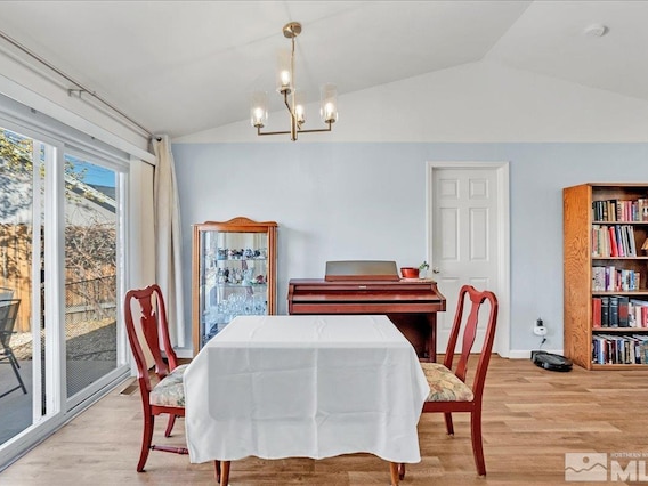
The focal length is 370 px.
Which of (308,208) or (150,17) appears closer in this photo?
(150,17)

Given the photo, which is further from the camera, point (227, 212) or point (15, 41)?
point (227, 212)

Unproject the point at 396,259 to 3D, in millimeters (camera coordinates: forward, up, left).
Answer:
(3700, -167, -726)

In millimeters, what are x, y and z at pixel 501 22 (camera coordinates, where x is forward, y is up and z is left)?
(2947, 1759, -1412)

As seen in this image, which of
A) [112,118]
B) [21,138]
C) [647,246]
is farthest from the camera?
[647,246]

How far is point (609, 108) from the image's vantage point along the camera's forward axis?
3.70 m

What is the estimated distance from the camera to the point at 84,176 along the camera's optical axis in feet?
9.10

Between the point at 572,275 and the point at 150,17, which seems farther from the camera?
the point at 572,275

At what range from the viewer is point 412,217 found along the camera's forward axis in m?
3.71

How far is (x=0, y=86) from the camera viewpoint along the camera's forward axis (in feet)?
5.85

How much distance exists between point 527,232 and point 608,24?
1.80 meters

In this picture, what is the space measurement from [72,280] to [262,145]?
2030mm

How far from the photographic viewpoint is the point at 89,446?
2129mm

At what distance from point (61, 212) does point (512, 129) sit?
3.98 meters

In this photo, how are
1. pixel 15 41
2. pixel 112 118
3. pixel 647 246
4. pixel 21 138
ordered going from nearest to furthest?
pixel 15 41 < pixel 21 138 < pixel 112 118 < pixel 647 246

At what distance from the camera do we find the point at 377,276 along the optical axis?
318cm

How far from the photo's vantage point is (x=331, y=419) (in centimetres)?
161

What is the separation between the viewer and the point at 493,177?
3.82 m

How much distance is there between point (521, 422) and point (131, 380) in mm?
3075

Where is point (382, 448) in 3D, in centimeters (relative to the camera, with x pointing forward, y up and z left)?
(161, -90, -26)

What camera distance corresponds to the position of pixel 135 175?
3.30m

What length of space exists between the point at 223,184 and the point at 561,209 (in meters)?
3.42

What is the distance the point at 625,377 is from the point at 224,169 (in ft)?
13.6
